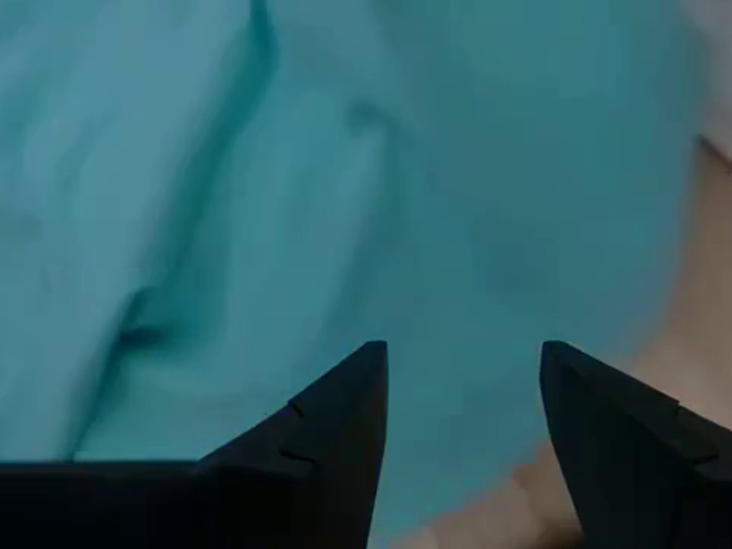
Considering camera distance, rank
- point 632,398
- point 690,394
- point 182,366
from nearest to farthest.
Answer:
point 632,398
point 690,394
point 182,366

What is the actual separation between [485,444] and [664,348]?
8.5 cm

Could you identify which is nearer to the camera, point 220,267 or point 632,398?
point 632,398

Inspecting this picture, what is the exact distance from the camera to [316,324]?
221 mm

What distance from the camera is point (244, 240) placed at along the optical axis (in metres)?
0.238

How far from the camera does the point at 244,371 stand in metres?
0.227

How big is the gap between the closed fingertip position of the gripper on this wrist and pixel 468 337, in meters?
0.108

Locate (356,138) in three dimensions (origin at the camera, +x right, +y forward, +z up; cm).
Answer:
(-0.4, 23.2, 6.3)

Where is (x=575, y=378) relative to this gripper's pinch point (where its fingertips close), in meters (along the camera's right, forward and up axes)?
(0.015, -0.024, 0.001)

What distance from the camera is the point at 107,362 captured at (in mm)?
243

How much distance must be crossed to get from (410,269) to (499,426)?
0.078 m

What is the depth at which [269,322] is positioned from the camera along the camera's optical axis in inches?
8.93

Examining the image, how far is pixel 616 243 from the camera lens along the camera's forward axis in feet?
0.670

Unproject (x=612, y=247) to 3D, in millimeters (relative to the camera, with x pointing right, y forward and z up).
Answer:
(107, 204, 12)

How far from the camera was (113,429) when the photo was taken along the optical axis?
24.2 centimetres

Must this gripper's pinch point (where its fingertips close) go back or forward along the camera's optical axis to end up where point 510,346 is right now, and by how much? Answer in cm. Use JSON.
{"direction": "forward", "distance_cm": 10.2}

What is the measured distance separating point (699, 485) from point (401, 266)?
0.174m

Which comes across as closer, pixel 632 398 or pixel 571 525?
pixel 632 398

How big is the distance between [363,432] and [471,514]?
149 mm

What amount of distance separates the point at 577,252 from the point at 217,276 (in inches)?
6.48

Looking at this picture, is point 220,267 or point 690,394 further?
point 220,267

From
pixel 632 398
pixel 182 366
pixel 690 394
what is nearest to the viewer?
pixel 632 398

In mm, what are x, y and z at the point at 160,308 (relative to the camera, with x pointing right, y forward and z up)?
(-95, 243, -16)

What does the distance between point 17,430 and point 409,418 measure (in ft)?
0.611

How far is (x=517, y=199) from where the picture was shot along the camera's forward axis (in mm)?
214

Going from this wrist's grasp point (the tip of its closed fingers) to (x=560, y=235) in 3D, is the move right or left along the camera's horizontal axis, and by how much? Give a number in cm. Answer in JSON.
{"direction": "right", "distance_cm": 6.3}

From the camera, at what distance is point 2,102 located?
0.946 feet
